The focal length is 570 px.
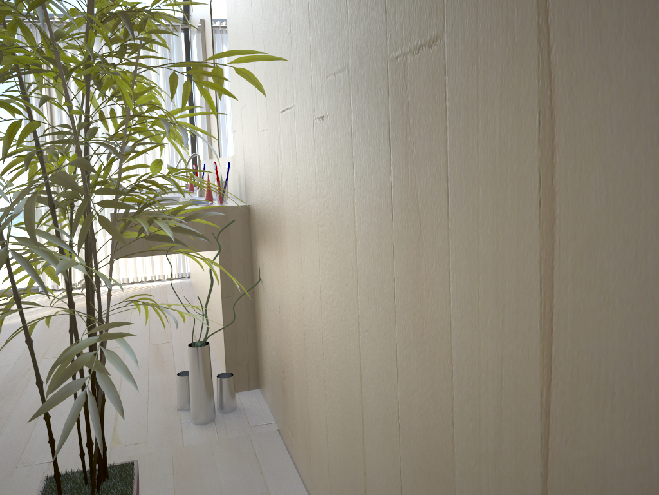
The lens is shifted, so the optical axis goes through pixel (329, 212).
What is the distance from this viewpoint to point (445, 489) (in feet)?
2.64

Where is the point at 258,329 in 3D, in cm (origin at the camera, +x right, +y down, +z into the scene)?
(-29, 47, 231)

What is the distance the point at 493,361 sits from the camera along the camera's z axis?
0.66 m

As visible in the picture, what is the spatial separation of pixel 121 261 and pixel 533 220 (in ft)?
14.5

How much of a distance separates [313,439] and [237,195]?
1341 mm

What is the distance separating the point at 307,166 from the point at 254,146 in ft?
2.48

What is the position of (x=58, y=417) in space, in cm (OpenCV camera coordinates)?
(-104, 79, 219)

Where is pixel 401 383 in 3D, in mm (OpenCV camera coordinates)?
(118, 277, 930)

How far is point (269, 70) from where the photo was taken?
1760 mm

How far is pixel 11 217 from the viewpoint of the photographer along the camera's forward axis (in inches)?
42.7

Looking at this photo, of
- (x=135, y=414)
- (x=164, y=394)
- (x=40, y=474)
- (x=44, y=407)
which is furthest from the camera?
(x=164, y=394)

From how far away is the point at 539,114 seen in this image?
21.9 inches

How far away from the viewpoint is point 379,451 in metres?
1.05

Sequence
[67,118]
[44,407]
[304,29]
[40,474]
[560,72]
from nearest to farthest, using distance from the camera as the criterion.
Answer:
[560,72], [44,407], [304,29], [40,474], [67,118]

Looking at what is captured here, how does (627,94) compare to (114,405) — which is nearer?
(627,94)

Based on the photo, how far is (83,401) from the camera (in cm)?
89

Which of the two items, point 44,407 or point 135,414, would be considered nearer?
point 44,407

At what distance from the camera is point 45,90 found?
4342 mm

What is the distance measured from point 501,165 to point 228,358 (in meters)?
1.93

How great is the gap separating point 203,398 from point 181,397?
0.58ft

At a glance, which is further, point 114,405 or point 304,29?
point 304,29

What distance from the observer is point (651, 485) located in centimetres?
46

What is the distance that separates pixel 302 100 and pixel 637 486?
3.65 feet
